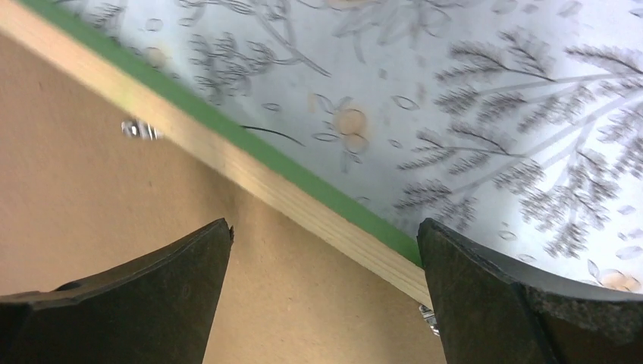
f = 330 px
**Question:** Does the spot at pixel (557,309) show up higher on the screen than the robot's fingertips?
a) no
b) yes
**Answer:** a)

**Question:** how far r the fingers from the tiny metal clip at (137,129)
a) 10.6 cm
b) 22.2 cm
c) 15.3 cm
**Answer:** a)

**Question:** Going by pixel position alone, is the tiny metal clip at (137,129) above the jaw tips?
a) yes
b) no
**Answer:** a)

